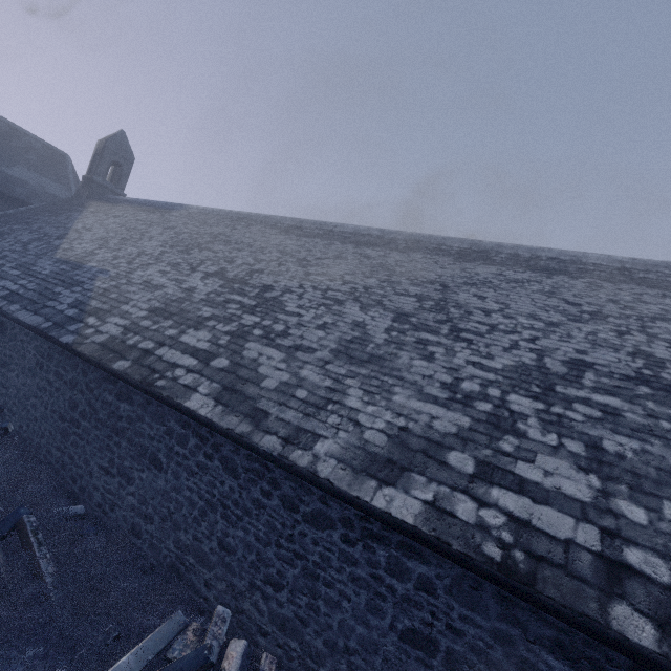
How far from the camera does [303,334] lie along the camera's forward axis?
704cm

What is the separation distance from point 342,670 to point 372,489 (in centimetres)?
214

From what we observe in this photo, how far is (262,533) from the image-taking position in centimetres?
474

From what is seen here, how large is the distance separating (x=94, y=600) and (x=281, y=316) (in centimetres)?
546

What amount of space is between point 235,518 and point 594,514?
4.60 m

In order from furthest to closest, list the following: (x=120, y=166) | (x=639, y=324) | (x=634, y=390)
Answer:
(x=120, y=166)
(x=639, y=324)
(x=634, y=390)

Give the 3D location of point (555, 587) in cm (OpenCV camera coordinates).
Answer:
(211, 242, 322)

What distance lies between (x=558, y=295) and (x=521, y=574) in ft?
21.6

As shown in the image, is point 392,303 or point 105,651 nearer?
point 105,651

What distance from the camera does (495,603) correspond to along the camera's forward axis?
3484mm

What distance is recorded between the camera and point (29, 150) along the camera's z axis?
827 inches

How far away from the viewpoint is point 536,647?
329 centimetres

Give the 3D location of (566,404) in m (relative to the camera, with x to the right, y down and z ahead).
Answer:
(3.48, 1.03, 5.05)

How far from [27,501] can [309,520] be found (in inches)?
210

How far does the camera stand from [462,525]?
3729 mm

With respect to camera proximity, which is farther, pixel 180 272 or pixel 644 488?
pixel 180 272

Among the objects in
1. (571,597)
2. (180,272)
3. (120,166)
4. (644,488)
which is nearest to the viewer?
(571,597)

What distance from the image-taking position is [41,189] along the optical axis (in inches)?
807

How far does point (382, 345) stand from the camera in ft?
21.7

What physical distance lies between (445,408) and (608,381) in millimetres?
2767

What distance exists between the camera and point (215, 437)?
5387mm

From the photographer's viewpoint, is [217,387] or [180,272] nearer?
[217,387]

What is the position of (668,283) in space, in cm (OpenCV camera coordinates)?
(795, -124, 802)
